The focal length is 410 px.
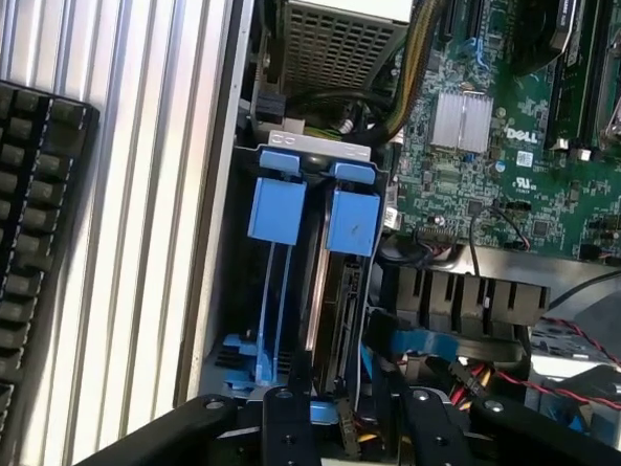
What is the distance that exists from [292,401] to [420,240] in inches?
9.37

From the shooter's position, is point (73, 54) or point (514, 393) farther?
point (73, 54)

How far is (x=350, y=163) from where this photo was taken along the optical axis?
0.599 feet

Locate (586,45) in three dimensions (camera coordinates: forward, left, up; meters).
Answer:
(0.303, -0.205, 0.139)

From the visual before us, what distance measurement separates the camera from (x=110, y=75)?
0.323 metres

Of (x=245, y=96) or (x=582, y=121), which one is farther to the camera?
(x=582, y=121)

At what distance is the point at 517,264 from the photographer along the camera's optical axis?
0.343 metres

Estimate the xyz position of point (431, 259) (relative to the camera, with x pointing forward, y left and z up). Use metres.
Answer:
(0.339, -0.100, -0.022)

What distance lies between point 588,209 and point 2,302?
45.2cm

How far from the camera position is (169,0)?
32.7cm

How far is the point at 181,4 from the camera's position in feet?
1.075

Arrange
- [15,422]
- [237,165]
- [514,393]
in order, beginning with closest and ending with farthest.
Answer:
[237,165]
[514,393]
[15,422]

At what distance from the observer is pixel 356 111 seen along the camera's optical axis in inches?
12.64

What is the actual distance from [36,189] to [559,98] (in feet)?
1.300

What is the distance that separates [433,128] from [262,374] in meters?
0.224

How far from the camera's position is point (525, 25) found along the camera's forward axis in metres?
0.295

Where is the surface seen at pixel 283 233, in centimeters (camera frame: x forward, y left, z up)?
(17.7, 1.2, 0.0)

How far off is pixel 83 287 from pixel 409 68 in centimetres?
28.8

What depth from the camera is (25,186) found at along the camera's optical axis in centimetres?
28.4

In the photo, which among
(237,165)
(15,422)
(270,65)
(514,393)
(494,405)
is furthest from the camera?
(15,422)

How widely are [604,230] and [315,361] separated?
0.290 meters

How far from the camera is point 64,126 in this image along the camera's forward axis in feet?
0.958

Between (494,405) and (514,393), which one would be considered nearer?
(494,405)
